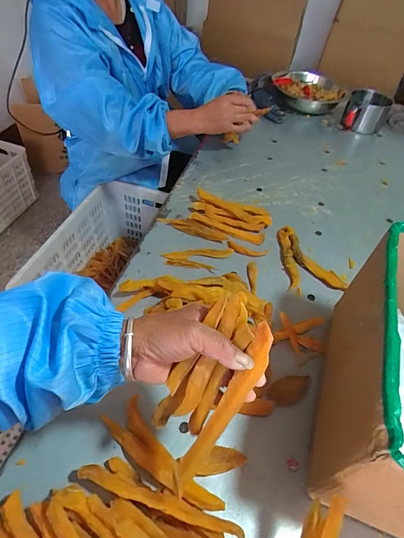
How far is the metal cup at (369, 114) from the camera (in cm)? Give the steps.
Opposite edges: (374, 90), (358, 133)
Physical size ~ 14.5 cm
Size in pixels = sqrt((374 - 358)**2 + (133 - 90)**2) = 46 px
Focal length ~ 340 px
Depth = focal length * physical size / size in pixels = 340 * 14.5 / 46 = 107.2 cm
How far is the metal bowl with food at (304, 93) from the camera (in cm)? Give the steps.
Opposite edges: (272, 76), (342, 99)
Physical size ~ 25.3 cm
Size in pixels = sqrt((342 - 272)**2 + (99 - 76)**2) = 74 px
Depth = focal length * physical size / size in pixels = 340 * 25.3 / 74 = 116.2 cm
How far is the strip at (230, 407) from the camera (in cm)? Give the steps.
Opposite edges: (271, 333), (178, 494)
Physical size ~ 18.1 cm
Size in pixels = sqrt((271 - 178)**2 + (494 - 333)**2) = 186 px
Depth = focal length * physical size / size in pixels = 340 * 18.1 / 186 = 33.1 cm
